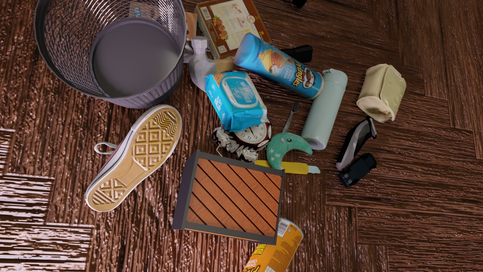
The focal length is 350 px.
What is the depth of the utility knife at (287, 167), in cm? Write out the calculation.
Opposite edges: (254, 164), (318, 168)
Real span across the line of sight ≈ 14.8 cm
Span in pixels = √((318 − 254)² + (168 − 164)²) = 64 px
Depth = focal length × real span / span in pixels = 350 × 14.8 / 64 = 80.9 cm
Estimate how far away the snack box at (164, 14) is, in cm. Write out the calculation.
Opposite edges: (130, 2), (195, 35)
Real span across the line of sight ≈ 16.5 cm
Span in pixels = √((195 − 130)² + (35 − 2)²) = 73 px
Depth = focal length × real span / span in pixels = 350 × 16.5 / 73 = 79.1 cm
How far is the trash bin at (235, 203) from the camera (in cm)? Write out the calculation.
Opposite edges: (179, 188), (281, 204)
Real span across the line of sight ≈ 20.2 cm
Span in pixels = √((281 − 179)² + (204 − 188)²) = 103 px
Depth = focal length × real span / span in pixels = 350 × 20.2 / 103 = 68.6 cm
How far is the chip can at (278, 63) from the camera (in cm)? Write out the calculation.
Opposite edges: (238, 46), (322, 88)
Real span across the line of sight ≈ 21.2 cm
Span in pixels = √((322 − 238)² + (88 − 46)²) = 94 px
Depth = focal length × real span / span in pixels = 350 × 21.2 / 94 = 78.9 cm
